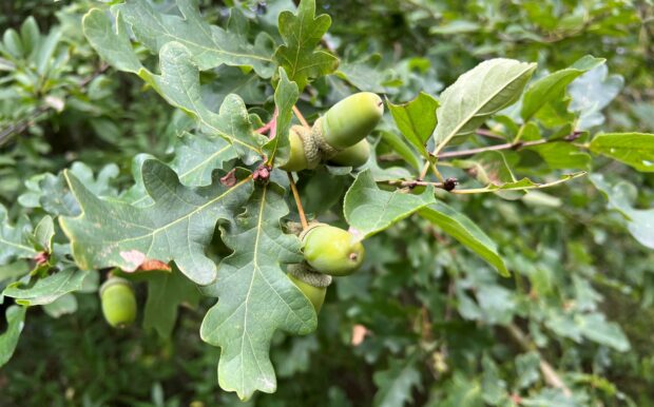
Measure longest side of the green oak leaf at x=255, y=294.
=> ~71 mm
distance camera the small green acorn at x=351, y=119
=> ~253 mm
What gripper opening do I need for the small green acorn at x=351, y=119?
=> ~14 mm
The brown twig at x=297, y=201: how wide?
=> ~2 mm
